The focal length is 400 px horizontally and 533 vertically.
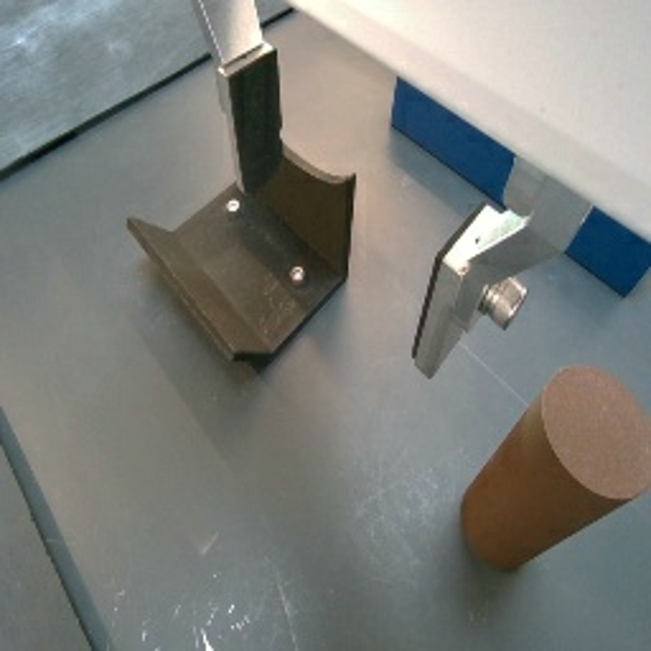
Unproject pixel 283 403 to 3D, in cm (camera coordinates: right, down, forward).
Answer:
(-2.2, 3.8, 25.9)

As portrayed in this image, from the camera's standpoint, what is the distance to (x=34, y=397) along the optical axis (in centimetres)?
25.8

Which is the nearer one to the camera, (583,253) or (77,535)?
(77,535)

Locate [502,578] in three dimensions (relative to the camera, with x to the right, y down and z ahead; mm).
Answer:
(101, 104, 215)

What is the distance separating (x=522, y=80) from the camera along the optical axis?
0.209 ft

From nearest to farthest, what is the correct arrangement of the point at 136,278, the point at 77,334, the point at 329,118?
the point at 77,334, the point at 136,278, the point at 329,118

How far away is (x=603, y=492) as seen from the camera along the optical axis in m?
0.131

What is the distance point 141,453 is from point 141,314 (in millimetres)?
82

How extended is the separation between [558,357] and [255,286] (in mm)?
218

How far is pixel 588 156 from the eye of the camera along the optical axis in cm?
6.1

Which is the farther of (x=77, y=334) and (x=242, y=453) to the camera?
(x=77, y=334)

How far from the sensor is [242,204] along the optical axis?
32.7cm

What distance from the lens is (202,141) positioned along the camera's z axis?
37.4cm

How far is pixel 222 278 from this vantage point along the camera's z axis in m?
0.294

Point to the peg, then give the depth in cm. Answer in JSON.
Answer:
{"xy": [553, 504], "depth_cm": 14.9}

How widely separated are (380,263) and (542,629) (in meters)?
0.200

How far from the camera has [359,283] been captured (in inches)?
11.89

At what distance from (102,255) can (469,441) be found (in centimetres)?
28.9
